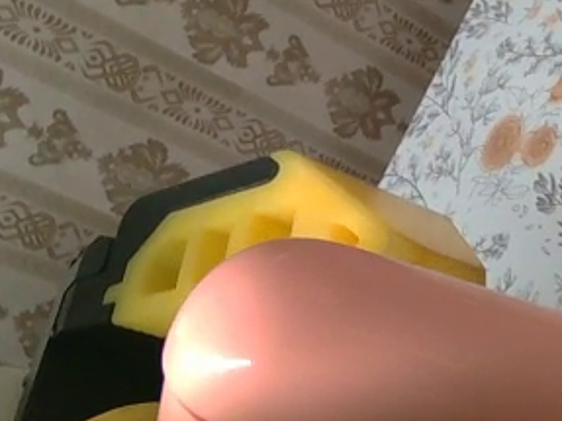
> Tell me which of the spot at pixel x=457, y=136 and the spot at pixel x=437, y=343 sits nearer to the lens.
Going with the spot at pixel x=437, y=343.
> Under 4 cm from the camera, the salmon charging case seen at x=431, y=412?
No.
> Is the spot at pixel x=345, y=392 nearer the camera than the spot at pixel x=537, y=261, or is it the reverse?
The closer one is the spot at pixel x=345, y=392.
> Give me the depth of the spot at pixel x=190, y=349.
I'd say 7.7 cm.
